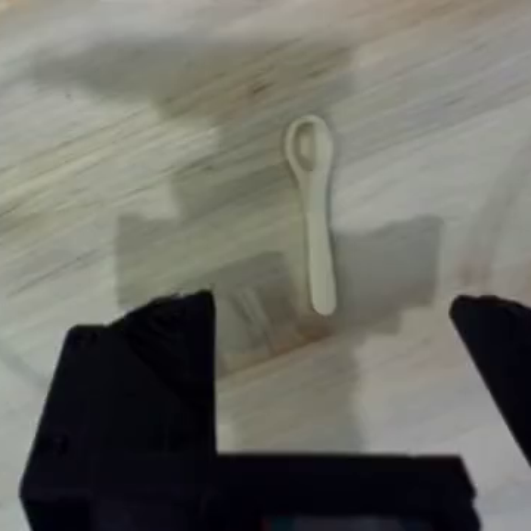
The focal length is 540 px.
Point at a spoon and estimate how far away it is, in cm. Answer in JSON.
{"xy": [311, 207], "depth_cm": 29.9}
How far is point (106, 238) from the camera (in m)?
0.298
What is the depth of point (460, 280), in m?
0.314
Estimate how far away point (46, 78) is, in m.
0.280
